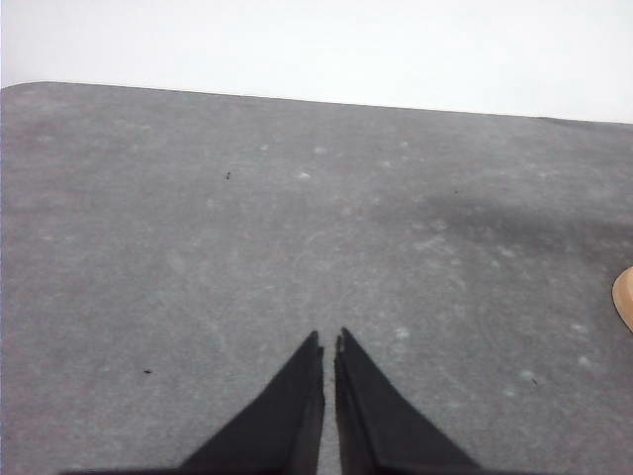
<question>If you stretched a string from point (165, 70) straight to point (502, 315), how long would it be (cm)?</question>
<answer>58.4 cm.</answer>
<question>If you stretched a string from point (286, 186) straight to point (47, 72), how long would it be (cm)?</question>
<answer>46.4 cm.</answer>
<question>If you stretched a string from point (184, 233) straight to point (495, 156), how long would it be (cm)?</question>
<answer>39.6 cm.</answer>
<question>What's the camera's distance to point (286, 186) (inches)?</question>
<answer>17.8 in.</answer>
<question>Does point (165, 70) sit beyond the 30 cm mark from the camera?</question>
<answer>Yes.</answer>
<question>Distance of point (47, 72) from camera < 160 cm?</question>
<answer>Yes.</answer>
